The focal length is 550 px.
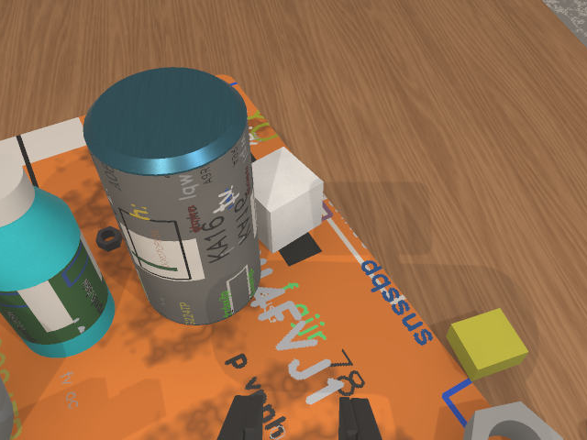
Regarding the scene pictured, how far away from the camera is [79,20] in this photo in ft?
1.631

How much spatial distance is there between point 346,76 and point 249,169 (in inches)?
9.10

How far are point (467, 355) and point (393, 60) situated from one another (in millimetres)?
273

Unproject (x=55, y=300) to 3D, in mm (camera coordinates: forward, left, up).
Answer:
(253, 108, -36)

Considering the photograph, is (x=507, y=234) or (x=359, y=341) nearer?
(x=359, y=341)

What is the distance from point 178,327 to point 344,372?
92 millimetres

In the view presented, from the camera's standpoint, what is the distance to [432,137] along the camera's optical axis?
39.7 centimetres

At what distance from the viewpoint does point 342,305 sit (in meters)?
0.306

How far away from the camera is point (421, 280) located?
31.8cm

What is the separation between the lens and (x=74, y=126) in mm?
403

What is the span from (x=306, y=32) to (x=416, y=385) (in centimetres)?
32.9

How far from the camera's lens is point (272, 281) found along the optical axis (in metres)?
0.317

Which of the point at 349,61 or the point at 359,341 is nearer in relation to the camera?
the point at 359,341

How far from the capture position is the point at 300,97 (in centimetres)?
42.7

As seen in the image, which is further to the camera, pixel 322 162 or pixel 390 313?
pixel 322 162

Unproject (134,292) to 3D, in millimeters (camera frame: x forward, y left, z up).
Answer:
(313, 89, -41)

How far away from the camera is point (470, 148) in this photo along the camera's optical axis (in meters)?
0.390
